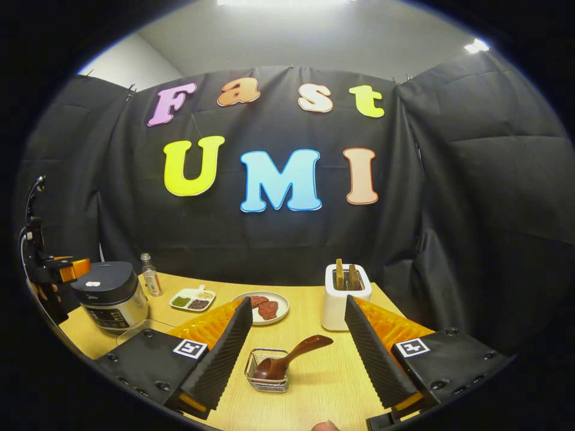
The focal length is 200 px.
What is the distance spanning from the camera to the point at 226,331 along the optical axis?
3.37 inches

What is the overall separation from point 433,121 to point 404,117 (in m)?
0.235

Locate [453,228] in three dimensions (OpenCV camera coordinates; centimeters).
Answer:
(71.6, 6.2, 59.6)

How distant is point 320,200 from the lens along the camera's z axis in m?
0.872

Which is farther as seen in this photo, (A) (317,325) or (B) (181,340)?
(A) (317,325)

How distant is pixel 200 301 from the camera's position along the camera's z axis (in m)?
0.598

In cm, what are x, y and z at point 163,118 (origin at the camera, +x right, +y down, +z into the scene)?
(-74.4, -65.1, 81.1)

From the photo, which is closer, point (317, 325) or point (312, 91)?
point (317, 325)

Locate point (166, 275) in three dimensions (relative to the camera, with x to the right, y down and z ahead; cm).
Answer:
(-64.1, 35.2, 81.4)

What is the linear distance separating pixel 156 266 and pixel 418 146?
63.63 inches

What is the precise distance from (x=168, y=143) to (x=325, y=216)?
3.104ft

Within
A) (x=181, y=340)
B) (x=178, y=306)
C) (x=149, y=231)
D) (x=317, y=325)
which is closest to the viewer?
(x=181, y=340)

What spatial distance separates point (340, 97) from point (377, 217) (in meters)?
0.802

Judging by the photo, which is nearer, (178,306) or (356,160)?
(178,306)

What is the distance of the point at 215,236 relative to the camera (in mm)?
859

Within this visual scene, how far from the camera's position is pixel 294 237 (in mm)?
875

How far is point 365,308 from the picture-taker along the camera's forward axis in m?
0.112

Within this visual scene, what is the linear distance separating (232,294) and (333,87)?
4.347 ft

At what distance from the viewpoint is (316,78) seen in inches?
33.99

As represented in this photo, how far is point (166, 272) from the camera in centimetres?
84.7

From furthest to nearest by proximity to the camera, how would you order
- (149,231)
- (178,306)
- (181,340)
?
1. (149,231)
2. (178,306)
3. (181,340)

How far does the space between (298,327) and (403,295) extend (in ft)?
2.260

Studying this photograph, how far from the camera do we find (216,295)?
672 millimetres
